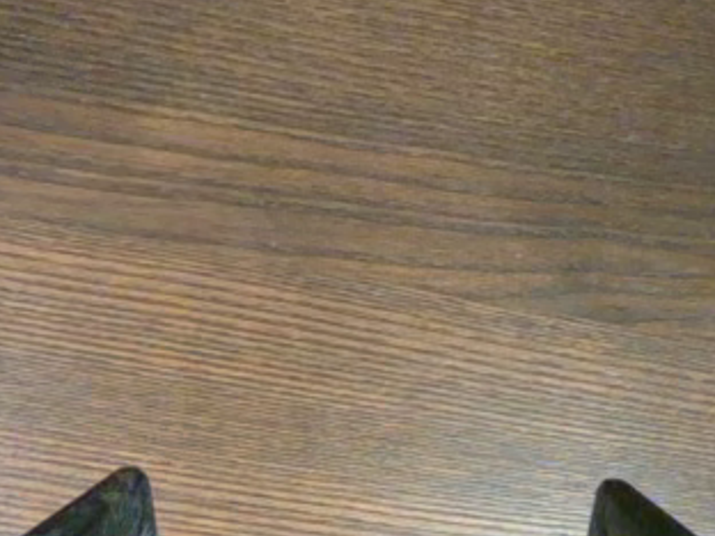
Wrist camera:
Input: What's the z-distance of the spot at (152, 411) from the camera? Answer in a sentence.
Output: The distance between the lens and the spot at (152, 411) is 0.184 meters.
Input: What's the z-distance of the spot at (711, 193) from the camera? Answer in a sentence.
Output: The distance between the lens and the spot at (711, 193) is 0.197 meters.
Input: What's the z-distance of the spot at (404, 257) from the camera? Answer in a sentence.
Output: The distance between the lens and the spot at (404, 257) is 0.189 meters.
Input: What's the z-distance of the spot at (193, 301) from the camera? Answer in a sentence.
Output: The distance between the lens and the spot at (193, 301) is 0.184 meters.
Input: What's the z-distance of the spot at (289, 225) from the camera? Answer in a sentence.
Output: The distance between the lens and the spot at (289, 225) is 0.186 meters.
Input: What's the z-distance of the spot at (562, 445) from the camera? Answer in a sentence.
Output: The distance between the lens and the spot at (562, 445) is 0.195 meters.
